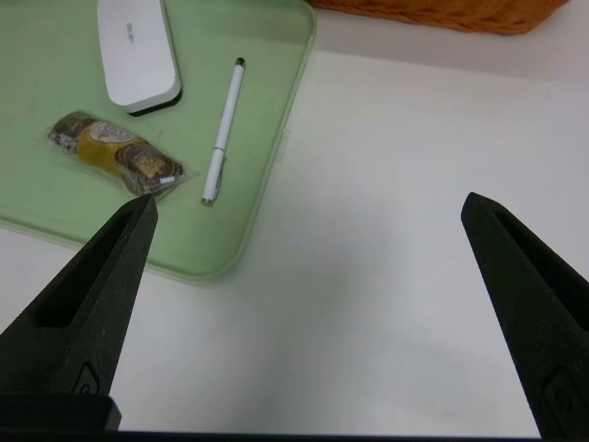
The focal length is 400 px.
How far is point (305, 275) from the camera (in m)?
0.29
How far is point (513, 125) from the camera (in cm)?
30.1
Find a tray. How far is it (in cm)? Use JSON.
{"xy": [13, 74], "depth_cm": 39.5}
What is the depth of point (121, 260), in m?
0.09
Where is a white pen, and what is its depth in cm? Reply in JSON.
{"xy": [217, 160], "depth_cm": 31.9}
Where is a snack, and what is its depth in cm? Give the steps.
Location: (108, 148)
Edge pixels: (108, 173), (132, 133)
Size in the image = √((132 - 108)² + (173 - 133)²) = 47 px
Real size ≈ 3.6 cm
Depth = focal length × real size / size in the image = 400 × 3.6 / 47 = 30.6 cm
